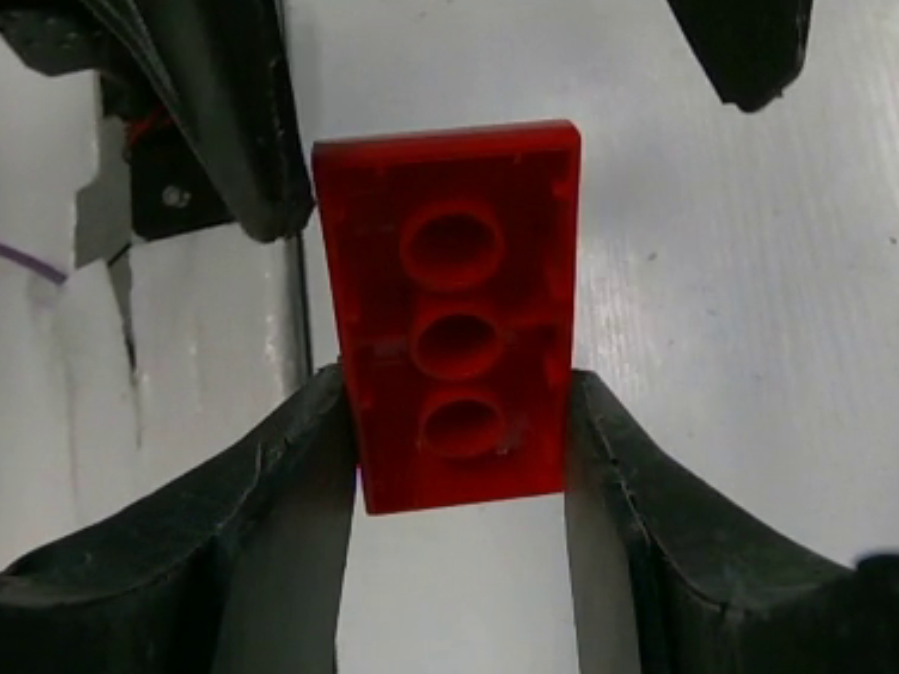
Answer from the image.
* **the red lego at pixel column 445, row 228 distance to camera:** 5 inches
